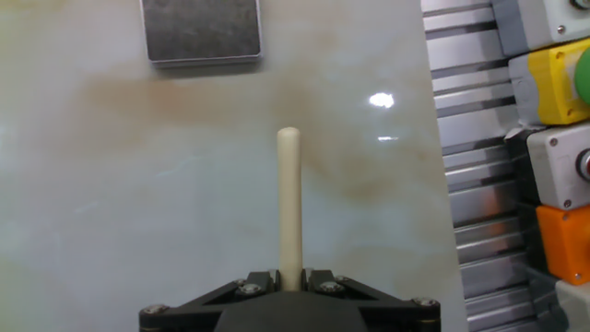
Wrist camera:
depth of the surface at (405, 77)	41.8 cm
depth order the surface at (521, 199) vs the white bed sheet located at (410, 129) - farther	not in frame
